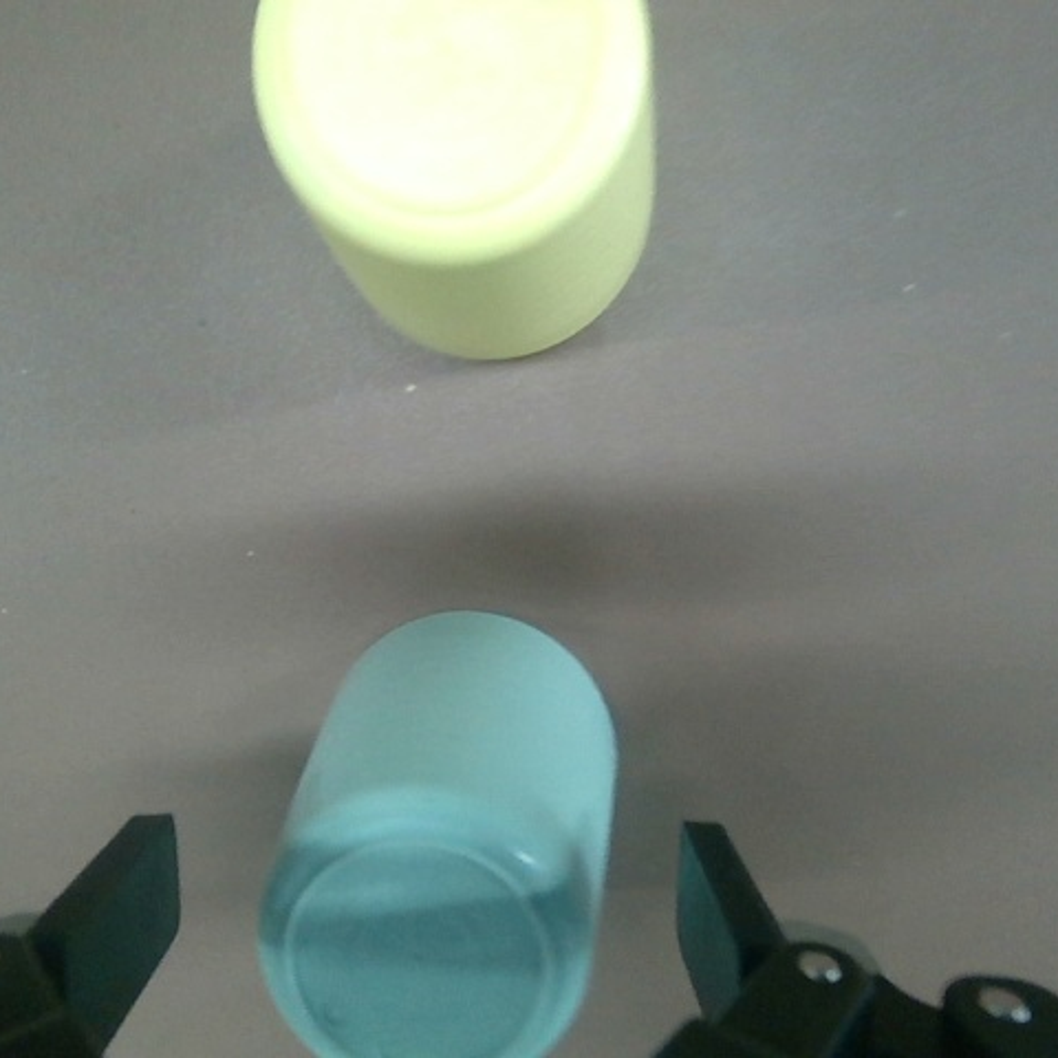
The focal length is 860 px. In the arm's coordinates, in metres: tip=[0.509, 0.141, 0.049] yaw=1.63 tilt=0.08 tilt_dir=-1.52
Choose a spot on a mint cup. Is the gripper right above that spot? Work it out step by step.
Mint cup: pixel (444, 849)
Going straight down, the gripper lands at: (436, 842)
Error right in the picture ≈ 0.006 m
Error up in the picture ≈ 0.015 m
Picture right, in the arm's axes = (cos(yaw), sin(yaw)) = (cos(1.63), sin(1.63)) = (-0.059, 0.998)
Picture up, in the arm's axes = (-sin(yaw), cos(yaw)) = (-0.998, -0.059)
Move = error right × picture right + error up × picture up = 0.006 × (-0.059, 0.998) + 0.015 × (-0.998, -0.059) = (-0.015, 0.005) m
Goal = tip + move = (0.509, 0.141) + (-0.015, 0.005) = (0.494, 0.146) m
Distance to move = √((-0.015)² + 0.005²) = 0.016 m
Lined up (within 0.02 m)? 0.016 < 0.02, so yes
